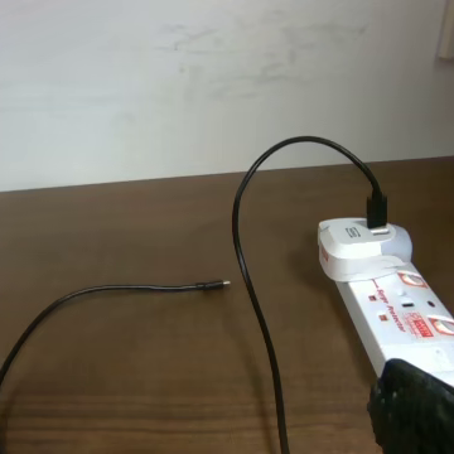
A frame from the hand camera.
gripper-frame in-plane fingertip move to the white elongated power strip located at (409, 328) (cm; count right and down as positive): [+16, +11]
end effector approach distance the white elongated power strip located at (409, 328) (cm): 16
